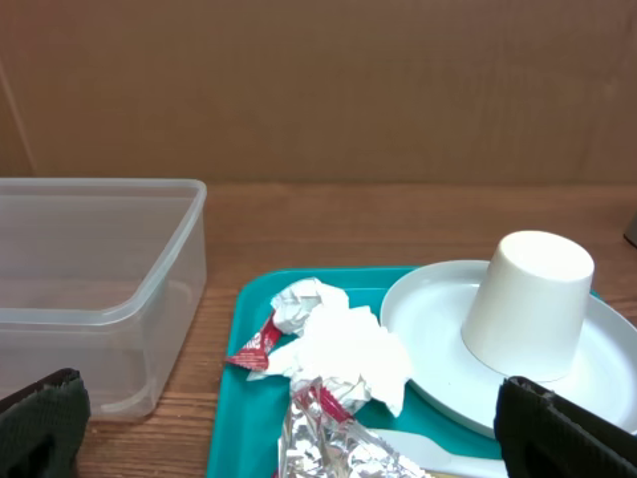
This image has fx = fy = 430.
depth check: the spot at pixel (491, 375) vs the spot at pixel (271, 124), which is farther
spot at pixel (271, 124)
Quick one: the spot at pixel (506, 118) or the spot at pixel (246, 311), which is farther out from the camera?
spot at pixel (506, 118)
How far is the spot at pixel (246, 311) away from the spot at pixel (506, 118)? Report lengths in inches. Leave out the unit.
17.0
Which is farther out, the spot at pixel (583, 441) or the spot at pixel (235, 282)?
spot at pixel (235, 282)
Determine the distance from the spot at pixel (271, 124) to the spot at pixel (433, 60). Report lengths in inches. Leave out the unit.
8.6
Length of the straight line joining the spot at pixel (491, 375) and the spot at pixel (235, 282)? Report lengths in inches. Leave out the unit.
9.2
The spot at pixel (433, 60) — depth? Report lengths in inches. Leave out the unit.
21.2
